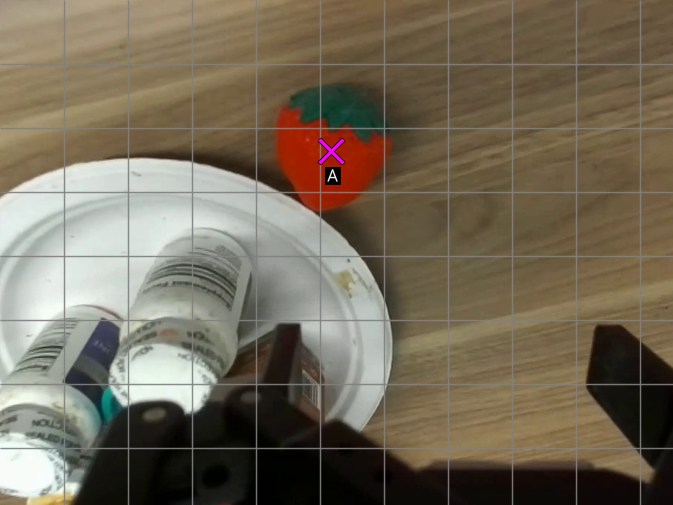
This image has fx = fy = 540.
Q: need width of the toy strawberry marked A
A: 0.044 metres
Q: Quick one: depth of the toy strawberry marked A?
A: 0.199 metres
